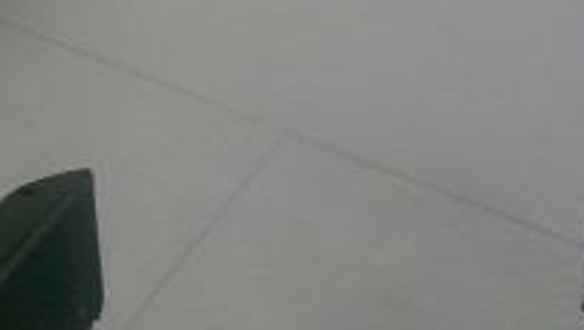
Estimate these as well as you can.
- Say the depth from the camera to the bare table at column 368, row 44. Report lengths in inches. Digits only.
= 8.5
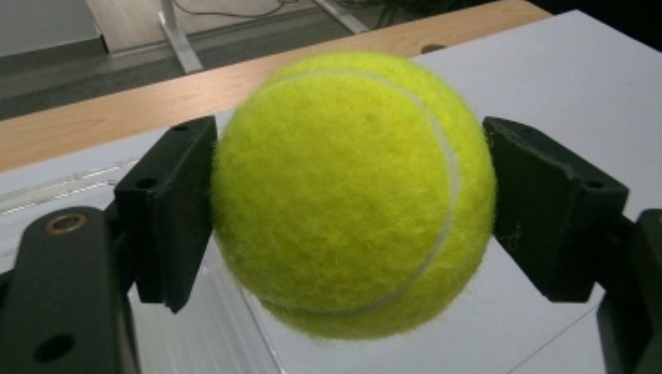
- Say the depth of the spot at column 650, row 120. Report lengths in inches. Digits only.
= 16.5
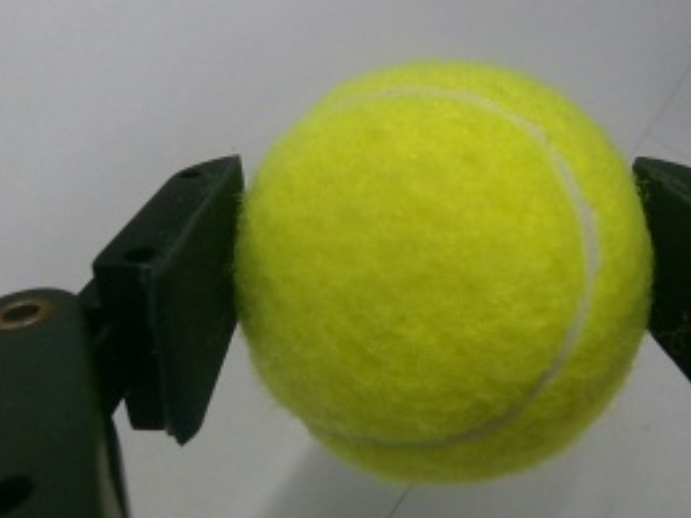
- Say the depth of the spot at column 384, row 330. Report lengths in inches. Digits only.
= 3.2
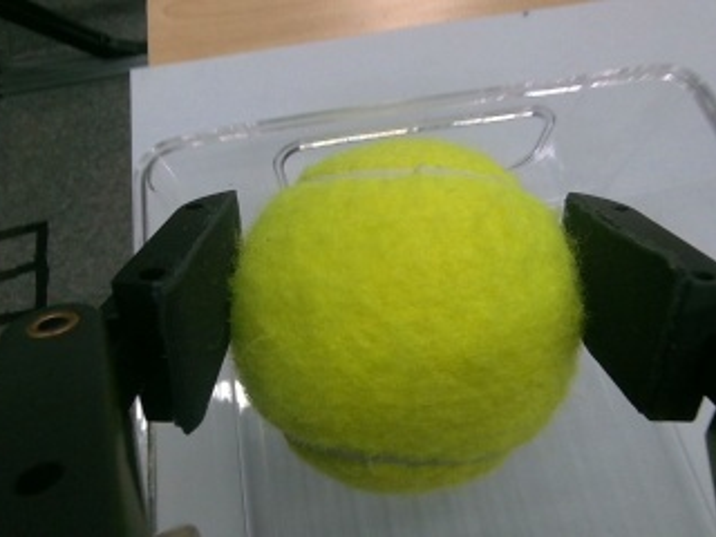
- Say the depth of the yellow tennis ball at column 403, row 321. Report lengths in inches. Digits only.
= 3.2
